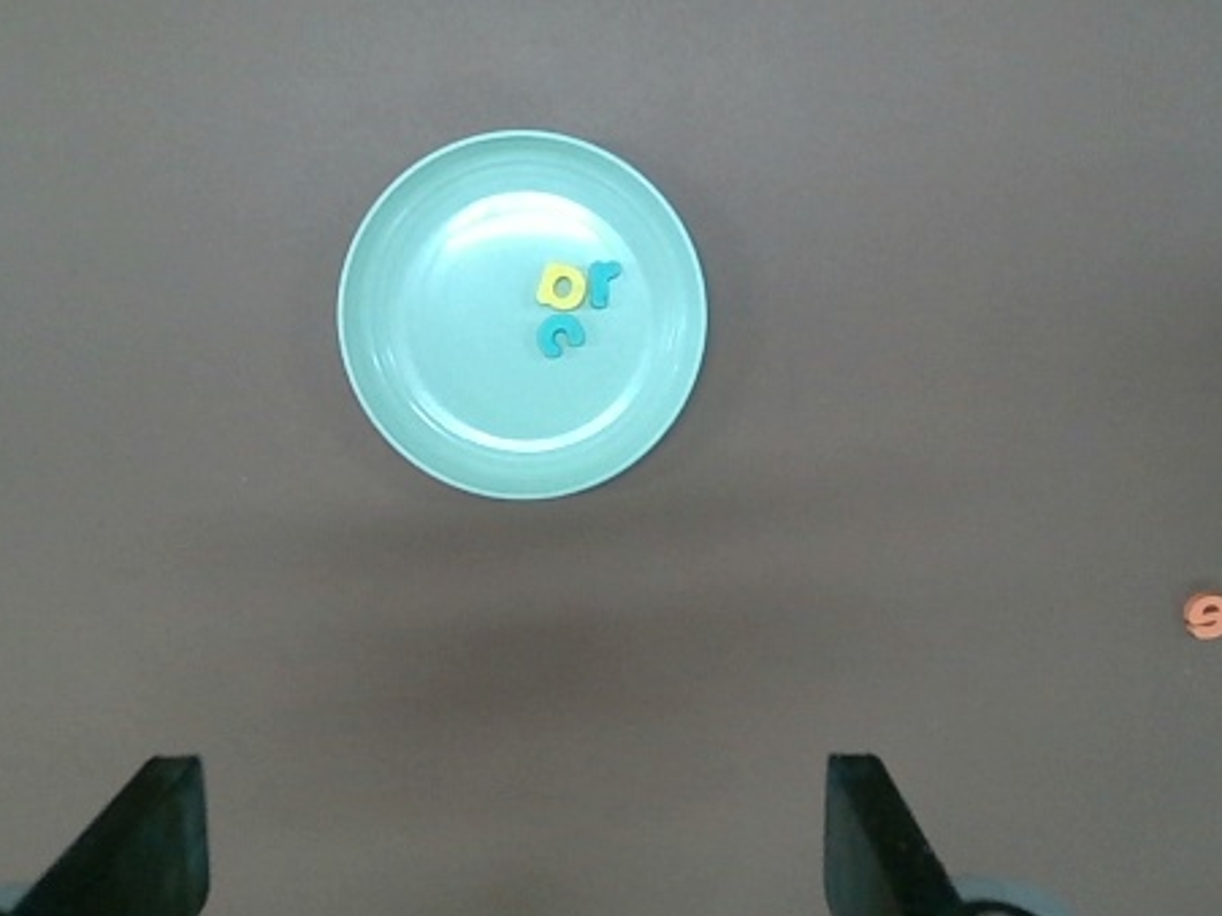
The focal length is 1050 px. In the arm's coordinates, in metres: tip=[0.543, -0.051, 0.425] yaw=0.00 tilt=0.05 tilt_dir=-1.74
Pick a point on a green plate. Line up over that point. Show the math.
Green plate: pixel (518, 302)
Going straight down, the gripper lands at: (574, 386)
Gap right in the picture ≈ -0.030 m
Gap up in the picture ≈ 0.047 m
Picture right, in the arm's axes = (cos(yaw), sin(yaw)) = (cos(0.00), sin(0.00)) = (1.000, 0.000)
Picture up, in the arm's axes = (-sin(yaw), cos(yaw)) = (0.000, 1.000)
Move = gap right × picture right + gap up × picture up = -0.030 × (1.000, 0.000) + 0.047 × (0.000, 1.000) = (-0.030, 0.047) m
New position = tip + move = (0.543, -0.051) + (-0.030, 0.047) = (0.513, -0.004) m
Distance to move = √((-0.030)² + 0.047²) = 0.056 m
Lined up before moving (within 0.02 m)? 0.056 ≥ 0.02, so no
